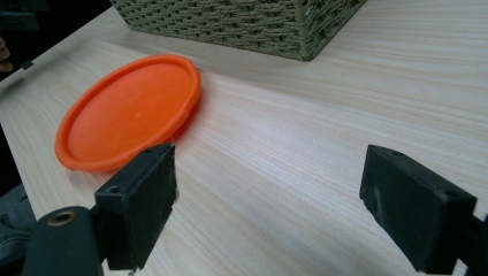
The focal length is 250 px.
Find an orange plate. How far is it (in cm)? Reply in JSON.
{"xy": [131, 112], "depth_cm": 26.2}
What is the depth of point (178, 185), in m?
0.183
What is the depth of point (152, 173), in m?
0.075
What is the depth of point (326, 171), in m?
0.151
